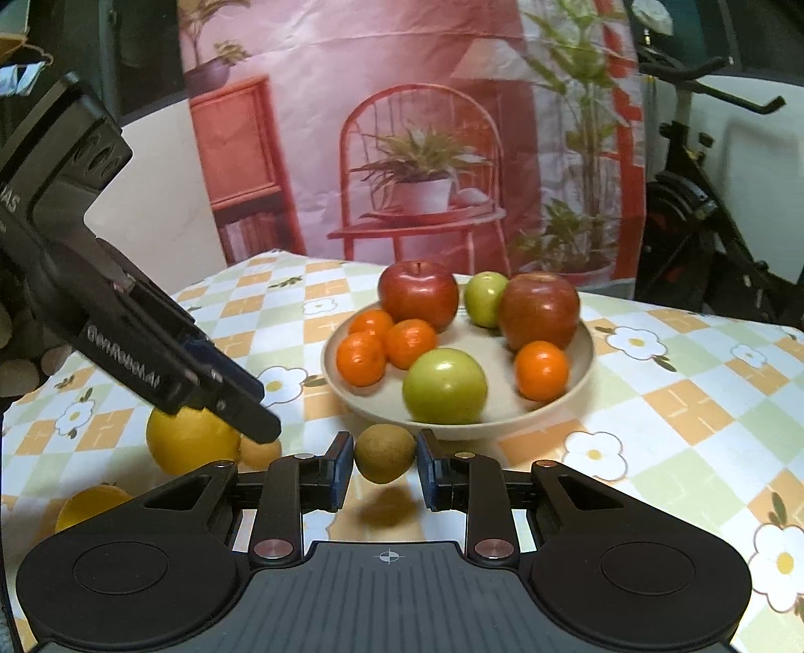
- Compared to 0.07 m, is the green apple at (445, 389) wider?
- nope
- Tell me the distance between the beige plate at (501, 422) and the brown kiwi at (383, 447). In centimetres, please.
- 7.1 cm
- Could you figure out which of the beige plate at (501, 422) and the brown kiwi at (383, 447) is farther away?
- the beige plate
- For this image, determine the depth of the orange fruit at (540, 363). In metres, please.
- 0.209 m
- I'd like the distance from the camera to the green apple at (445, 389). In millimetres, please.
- 191 mm
